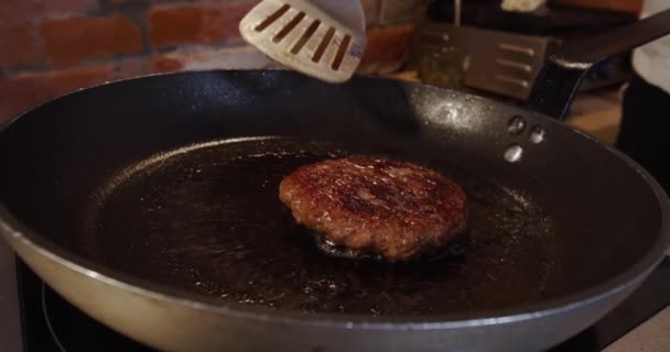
Input: Depth estimate for the red brick seen at [89, 39], please. (Unit: cm) Return JSON.
Output: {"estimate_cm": 177}
Input: What size is the red brick seen at [89, 39] along its longest edge (cm)? Return JSON.
Output: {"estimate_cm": 20}
